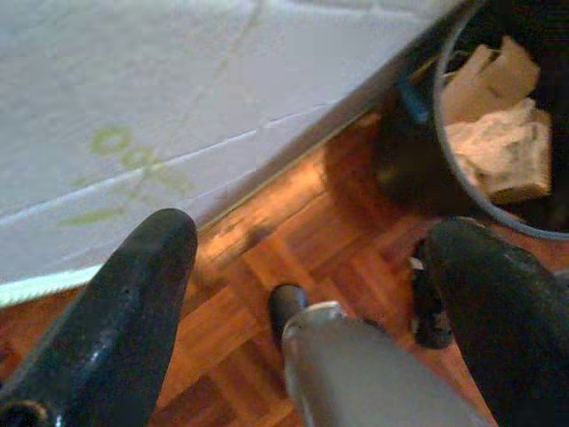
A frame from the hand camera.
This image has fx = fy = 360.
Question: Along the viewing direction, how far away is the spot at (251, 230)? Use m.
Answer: 0.660 m.

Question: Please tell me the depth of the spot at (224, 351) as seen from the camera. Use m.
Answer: 0.646 m.

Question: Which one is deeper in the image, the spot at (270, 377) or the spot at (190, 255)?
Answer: The spot at (270, 377).

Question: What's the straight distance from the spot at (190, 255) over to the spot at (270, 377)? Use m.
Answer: 0.615 m.

